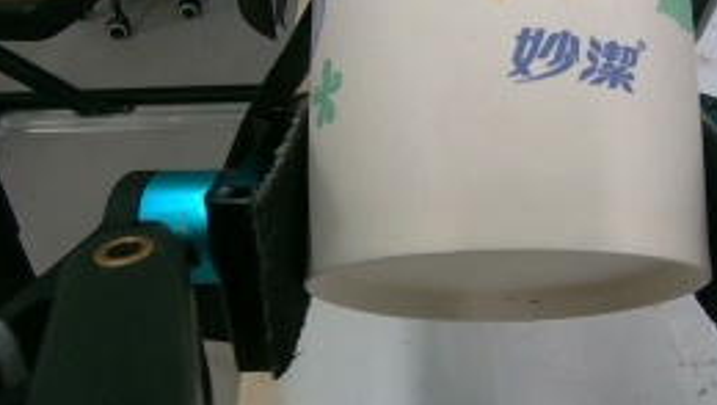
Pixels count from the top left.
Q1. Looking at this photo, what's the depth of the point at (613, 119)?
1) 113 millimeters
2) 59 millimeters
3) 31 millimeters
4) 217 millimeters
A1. 2) 59 millimeters

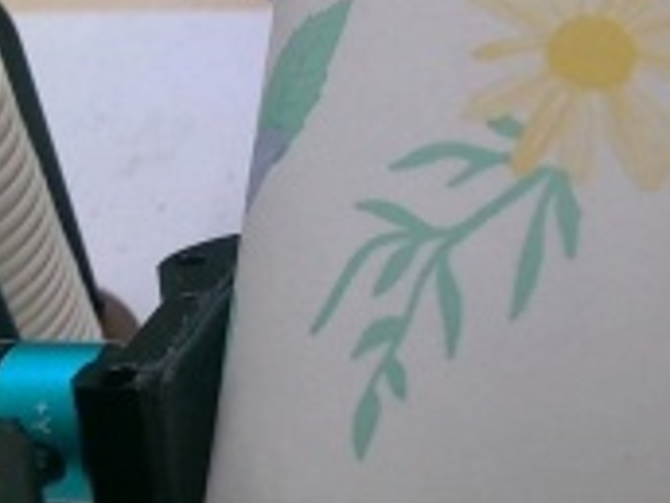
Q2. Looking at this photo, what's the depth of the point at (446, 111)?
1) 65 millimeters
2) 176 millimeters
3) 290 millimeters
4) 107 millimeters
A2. 1) 65 millimeters

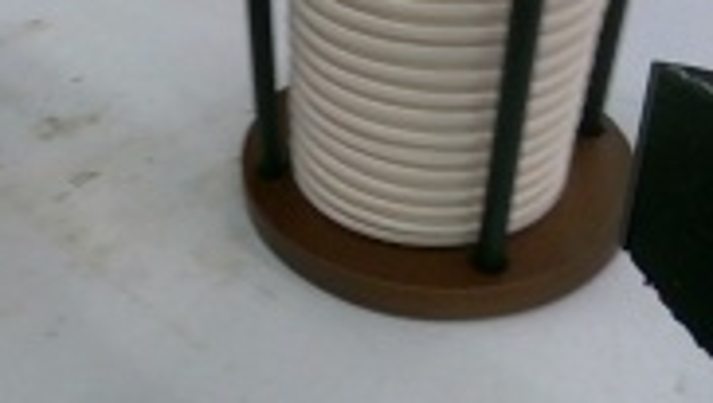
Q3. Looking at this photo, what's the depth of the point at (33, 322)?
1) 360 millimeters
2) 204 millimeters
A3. 2) 204 millimeters

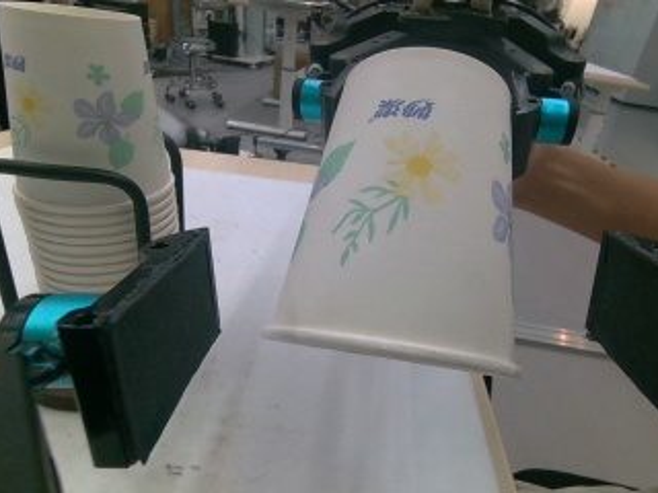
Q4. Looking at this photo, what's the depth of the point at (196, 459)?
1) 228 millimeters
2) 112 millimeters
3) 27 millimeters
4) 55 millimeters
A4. 1) 228 millimeters

